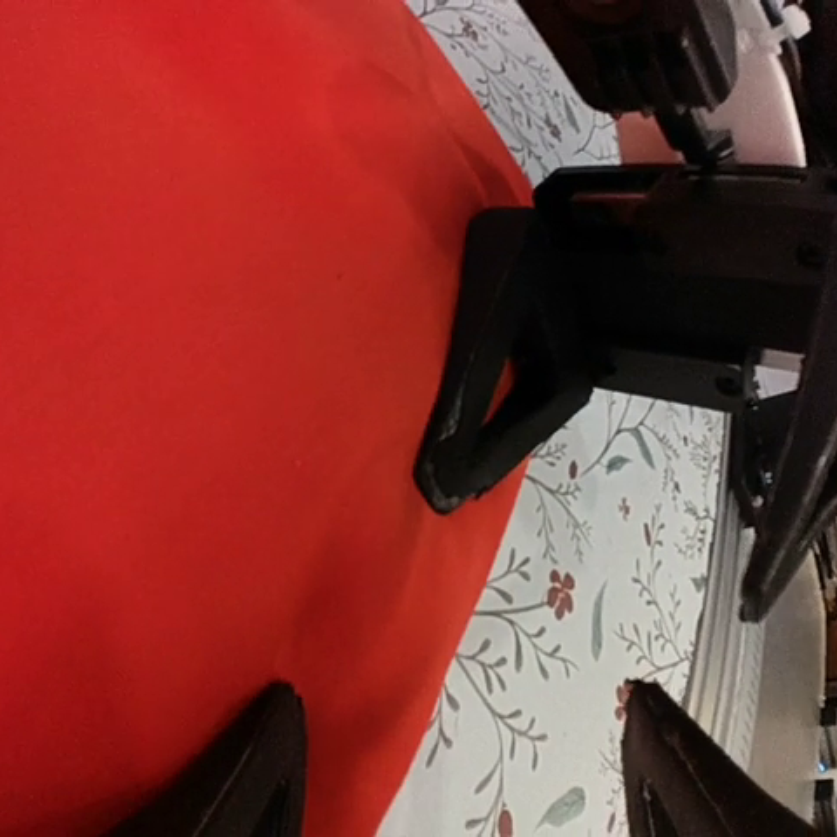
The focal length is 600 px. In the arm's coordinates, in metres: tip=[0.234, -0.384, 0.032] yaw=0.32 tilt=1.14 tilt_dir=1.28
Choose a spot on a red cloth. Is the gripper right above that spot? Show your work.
Red cloth: pixel (189, 213)
Going straight down, the gripper lands at: (376, 702)
Gap right in the picture: about -0.057 m
Gap up in the picture: about 0.080 m
Picture right, in the arm's axes = (cos(yaw), sin(yaw)) = (cos(0.32), sin(0.32)) = (0.949, 0.315)
Picture up, in the arm's axes = (-sin(yaw), cos(yaw)) = (-0.315, 0.949)
Move = gap right * picture right + gap up * picture up = -0.057 * (0.949, 0.315) + 0.080 * (-0.315, 0.949) = (-0.079, 0.058) m
New position = tip + move = (0.234, -0.384) + (-0.079, 0.058) = (0.155, -0.326) m
Length of the move = sqrt((-0.079)^2 + 0.058^2) = 0.098 m
Lined up (within 0.02 m)? 0.098 >= 0.02, so no
